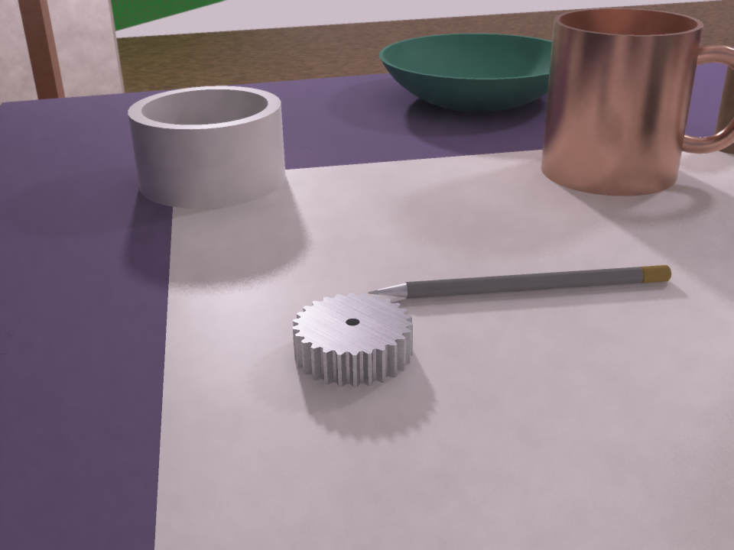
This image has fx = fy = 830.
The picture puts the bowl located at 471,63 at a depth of 72.4 cm.
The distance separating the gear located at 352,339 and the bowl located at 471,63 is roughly 46.0 cm.
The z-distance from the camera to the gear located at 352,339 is 32.6 cm.
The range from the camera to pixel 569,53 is 47.3 cm.
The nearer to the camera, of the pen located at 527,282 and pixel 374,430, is pixel 374,430.
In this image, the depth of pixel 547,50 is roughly 69.7 cm.
